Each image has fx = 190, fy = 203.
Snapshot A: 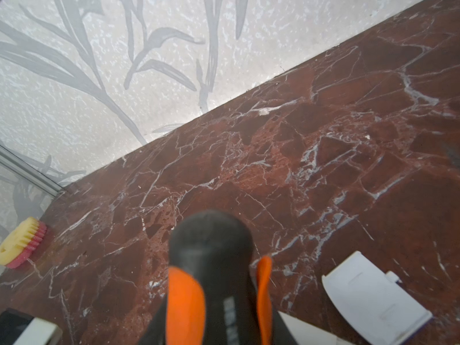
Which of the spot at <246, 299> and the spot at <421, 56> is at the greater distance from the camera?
The spot at <421, 56>

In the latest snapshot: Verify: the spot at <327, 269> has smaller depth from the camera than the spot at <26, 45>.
Yes

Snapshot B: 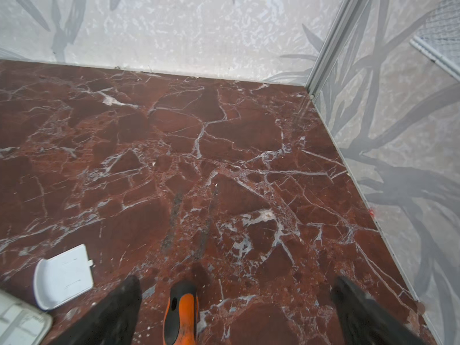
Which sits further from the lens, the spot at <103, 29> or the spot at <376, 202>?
The spot at <103, 29>

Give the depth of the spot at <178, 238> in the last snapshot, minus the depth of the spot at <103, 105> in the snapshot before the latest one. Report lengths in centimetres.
-22.4 cm

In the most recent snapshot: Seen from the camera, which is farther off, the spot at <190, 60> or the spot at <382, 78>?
The spot at <190, 60>

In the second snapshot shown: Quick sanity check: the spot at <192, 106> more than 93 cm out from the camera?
No

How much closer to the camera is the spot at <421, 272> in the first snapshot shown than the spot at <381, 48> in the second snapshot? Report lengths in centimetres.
20.3 cm

